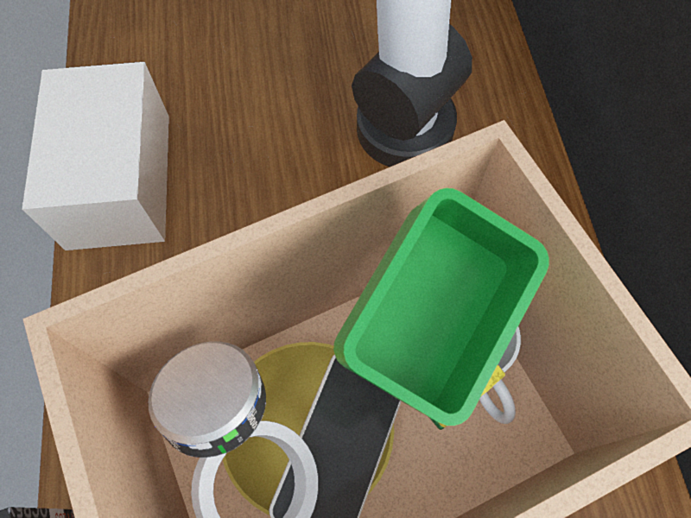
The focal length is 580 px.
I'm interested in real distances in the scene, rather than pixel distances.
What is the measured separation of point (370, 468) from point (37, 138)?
0.468 metres

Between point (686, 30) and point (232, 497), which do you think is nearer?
point (232, 497)

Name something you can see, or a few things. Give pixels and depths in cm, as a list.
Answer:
- bin [442, 306]: 44.3 cm
- box [98, 157]: 59.4 cm
- can [207, 399]: 43.4 cm

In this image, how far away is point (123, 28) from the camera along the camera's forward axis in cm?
79.6

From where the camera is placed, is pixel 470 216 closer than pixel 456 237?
Yes

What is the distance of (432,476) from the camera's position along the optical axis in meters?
0.557

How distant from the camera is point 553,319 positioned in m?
0.493

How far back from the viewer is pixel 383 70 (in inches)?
23.12

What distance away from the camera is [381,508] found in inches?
21.48

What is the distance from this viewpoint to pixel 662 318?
2.313 feet

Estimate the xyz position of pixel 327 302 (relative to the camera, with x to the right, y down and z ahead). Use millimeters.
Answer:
(-18, 45, 603)

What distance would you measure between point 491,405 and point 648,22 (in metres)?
0.464

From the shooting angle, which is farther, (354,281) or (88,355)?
(354,281)

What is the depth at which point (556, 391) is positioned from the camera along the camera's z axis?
545mm

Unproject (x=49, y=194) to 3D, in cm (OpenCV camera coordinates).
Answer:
(-29.2, -6.3, 57.7)

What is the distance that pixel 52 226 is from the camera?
23.91 inches

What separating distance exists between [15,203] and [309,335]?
146.6cm

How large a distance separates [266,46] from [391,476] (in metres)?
0.560
